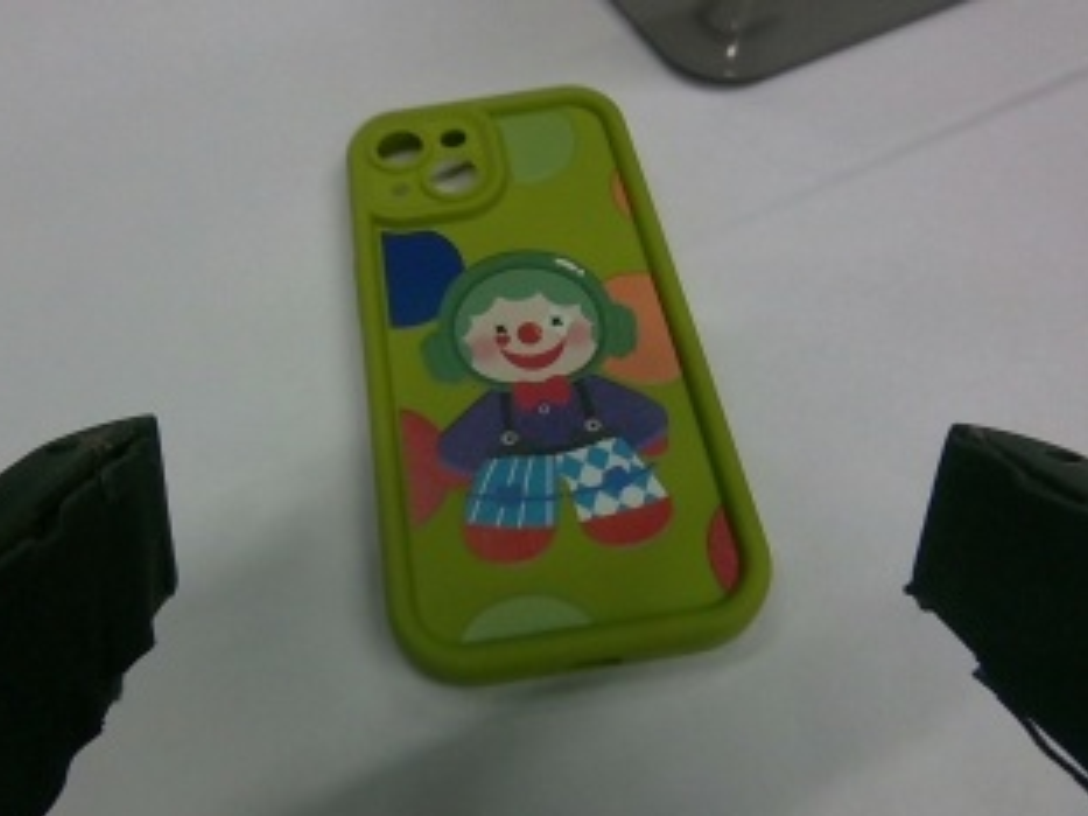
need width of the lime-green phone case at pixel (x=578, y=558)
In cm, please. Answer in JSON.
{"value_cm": 7.3}
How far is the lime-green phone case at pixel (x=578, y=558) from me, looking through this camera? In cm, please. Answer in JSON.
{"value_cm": 15.1}
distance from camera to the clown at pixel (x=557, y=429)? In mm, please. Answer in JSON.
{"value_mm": 164}
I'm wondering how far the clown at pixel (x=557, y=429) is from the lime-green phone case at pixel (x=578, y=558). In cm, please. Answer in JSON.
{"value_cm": 2.9}
